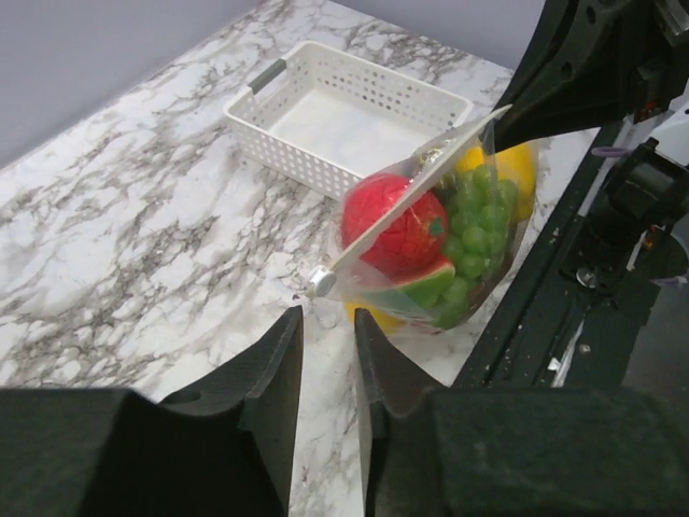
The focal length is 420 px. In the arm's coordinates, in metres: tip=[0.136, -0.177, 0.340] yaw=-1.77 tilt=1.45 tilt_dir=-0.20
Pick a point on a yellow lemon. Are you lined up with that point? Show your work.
Yellow lemon: at (515, 162)
Going straight down, the gripper lands at: (342, 461)
Gap right in the image ≈ 0.126 m
Gap up in the image ≈ 0.158 m
Image right, in the arm's axes = (cos(yaw), sin(yaw)) = (cos(-1.77), sin(-1.77)) = (-0.198, -0.980)
Image up, in the arm's axes = (-sin(yaw), cos(yaw)) = (0.980, -0.198)
Move = gap right · image right + gap up · image up = 0.126 · (-0.198, -0.980) + 0.158 · (0.980, -0.198) = (0.130, -0.155) m
New position = tip + move = (0.136, -0.177) + (0.130, -0.155) = (0.266, -0.332) m
Length of the move = √(0.130² + (-0.155)²) = 0.202 m
Lined up (within 0.02 m)? 0.202 ≥ 0.02, so no
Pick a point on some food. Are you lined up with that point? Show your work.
Food: at (407, 247)
Going straight down, the gripper lands at: (342, 461)
Gap right in the image ≈ 0.043 m
Gap up in the image ≈ 0.084 m
Image right, in the arm's axes = (cos(yaw), sin(yaw)) = (cos(-1.77), sin(-1.77)) = (-0.198, -0.980)
Image up, in the arm's axes = (-sin(yaw), cos(yaw)) = (0.980, -0.198)
Move = gap right · image right + gap up · image up = 0.043 · (-0.198, -0.980) + 0.084 · (0.980, -0.198) = (0.074, -0.059) m
New position = tip + move = (0.136, -0.177) + (0.074, -0.059) = (0.210, -0.236) m
Length of the move = √(0.074² + (-0.059)²) = 0.095 m
Lined up (within 0.02 m)? 0.095 ≥ 0.02, so no
